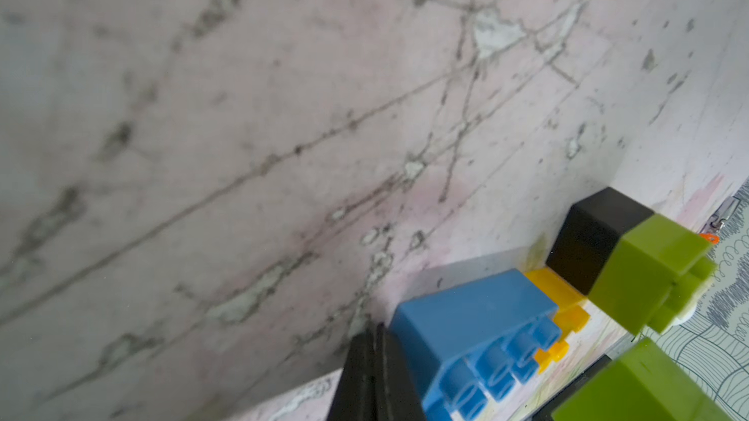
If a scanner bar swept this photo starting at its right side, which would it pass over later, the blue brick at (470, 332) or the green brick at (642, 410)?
the blue brick
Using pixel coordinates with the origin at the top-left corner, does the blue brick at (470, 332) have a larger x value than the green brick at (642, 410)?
no
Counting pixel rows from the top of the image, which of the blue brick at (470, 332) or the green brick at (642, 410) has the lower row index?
the blue brick
